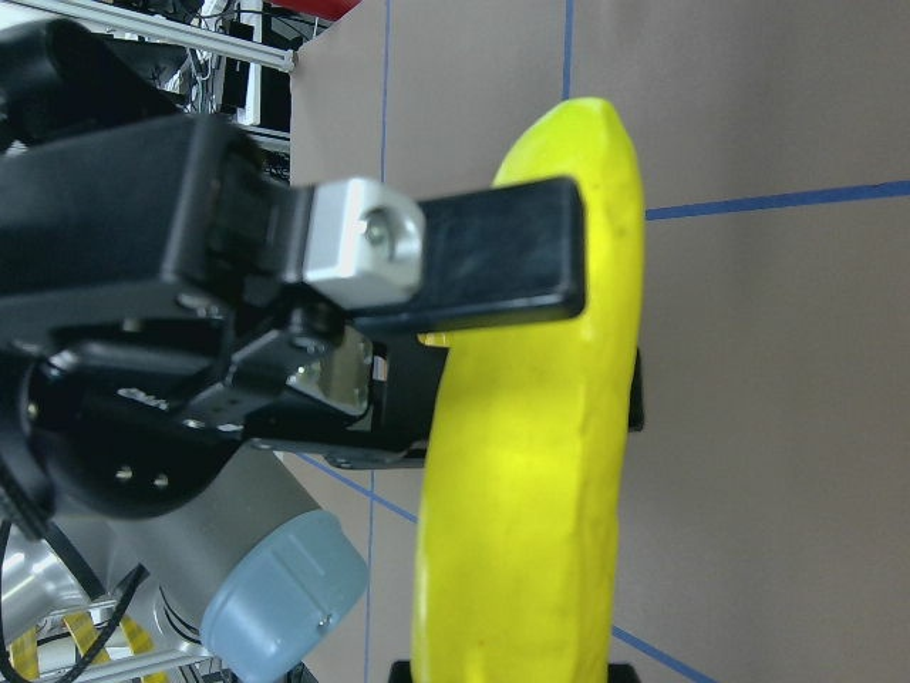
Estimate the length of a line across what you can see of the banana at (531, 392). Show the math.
Real span ≈ 4.0 cm
Edge pixels: (442, 384), (627, 402)
Span in pixels = √((627 − 442)² + (402 − 384)²) = 186 px
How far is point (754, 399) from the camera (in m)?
0.520
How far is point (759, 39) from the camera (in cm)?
51.5
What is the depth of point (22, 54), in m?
0.175
